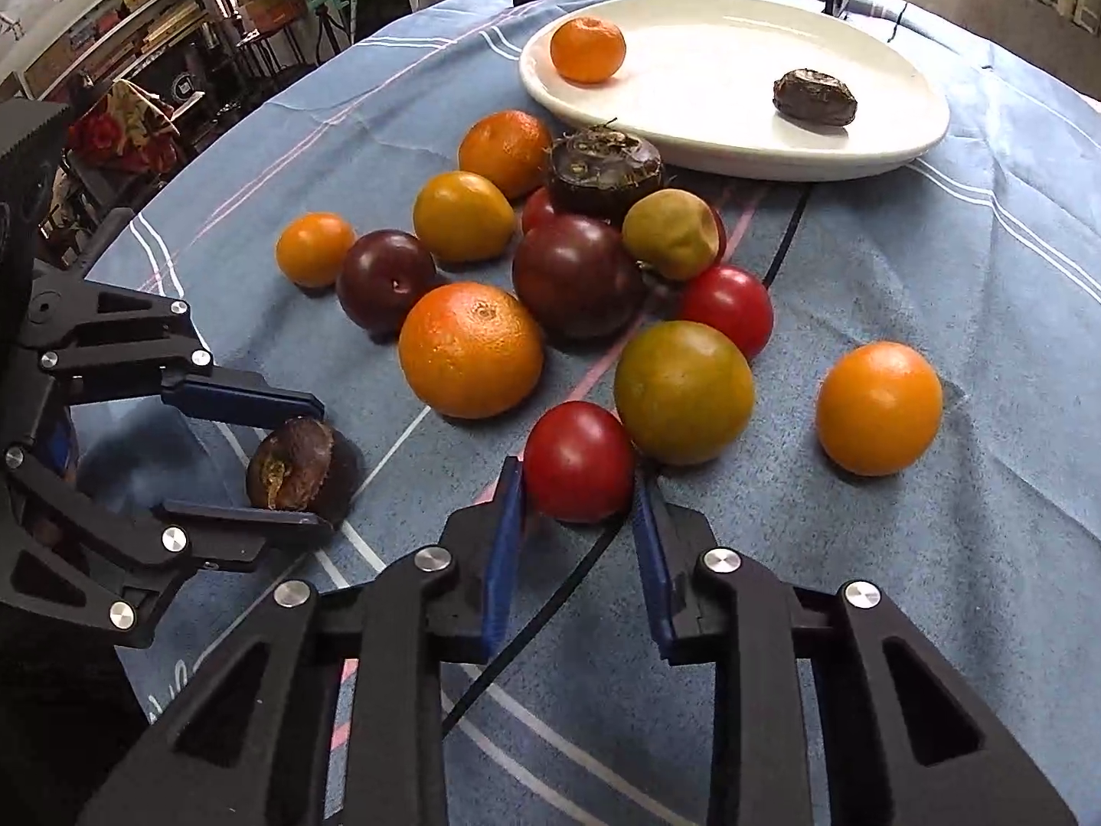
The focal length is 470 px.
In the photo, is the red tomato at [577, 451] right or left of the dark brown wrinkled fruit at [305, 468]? right
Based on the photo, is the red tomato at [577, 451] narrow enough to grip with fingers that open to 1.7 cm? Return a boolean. False
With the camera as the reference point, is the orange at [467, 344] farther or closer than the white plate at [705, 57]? closer
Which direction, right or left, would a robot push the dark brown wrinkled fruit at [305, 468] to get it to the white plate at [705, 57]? right
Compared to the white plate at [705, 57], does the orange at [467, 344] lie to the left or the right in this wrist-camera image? left
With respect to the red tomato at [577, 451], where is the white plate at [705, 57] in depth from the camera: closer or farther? farther
